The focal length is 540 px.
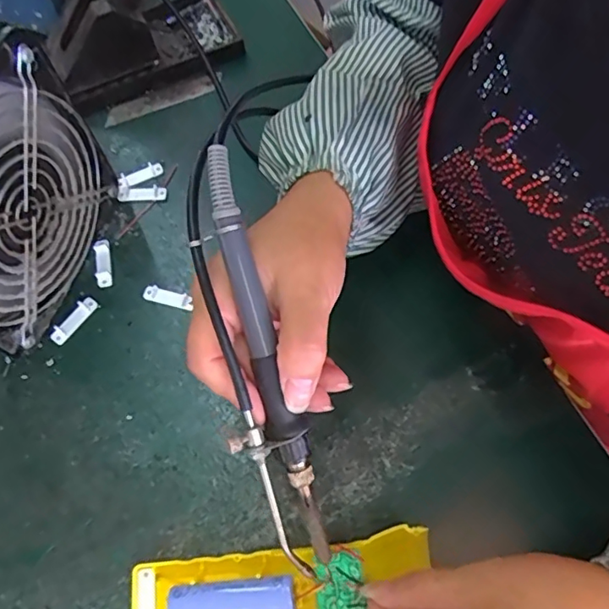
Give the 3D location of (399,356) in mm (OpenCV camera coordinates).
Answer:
(62, 34, 353)

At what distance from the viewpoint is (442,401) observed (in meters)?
0.343

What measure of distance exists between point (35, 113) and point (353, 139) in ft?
0.578

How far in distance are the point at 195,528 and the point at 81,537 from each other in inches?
2.64

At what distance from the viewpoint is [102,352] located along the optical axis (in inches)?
14.26

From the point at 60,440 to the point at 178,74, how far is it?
307 millimetres

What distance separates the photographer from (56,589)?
0.305 m

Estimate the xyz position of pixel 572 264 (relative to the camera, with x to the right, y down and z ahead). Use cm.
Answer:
(12.3, -1.9, 24.9)

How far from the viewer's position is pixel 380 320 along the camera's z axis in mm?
359

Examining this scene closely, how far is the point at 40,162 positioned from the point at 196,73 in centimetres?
19.4

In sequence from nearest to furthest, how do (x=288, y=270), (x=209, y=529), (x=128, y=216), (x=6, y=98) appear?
(x=288, y=270) → (x=6, y=98) → (x=209, y=529) → (x=128, y=216)

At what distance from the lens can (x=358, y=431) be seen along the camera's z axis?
1.099 feet

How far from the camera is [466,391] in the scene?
34.6 cm

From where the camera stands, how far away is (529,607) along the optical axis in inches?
8.53

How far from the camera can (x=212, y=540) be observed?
12.35 inches

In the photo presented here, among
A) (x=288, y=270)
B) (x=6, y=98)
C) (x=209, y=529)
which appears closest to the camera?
(x=288, y=270)

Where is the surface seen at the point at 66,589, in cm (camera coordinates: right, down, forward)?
(-13.5, 16.1, 30.5)

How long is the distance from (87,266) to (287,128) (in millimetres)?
184

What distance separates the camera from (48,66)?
0.304 m

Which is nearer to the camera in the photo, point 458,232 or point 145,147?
point 458,232

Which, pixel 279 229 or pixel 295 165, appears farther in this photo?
pixel 295 165

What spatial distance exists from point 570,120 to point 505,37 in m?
0.050

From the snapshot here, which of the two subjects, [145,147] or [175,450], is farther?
[145,147]
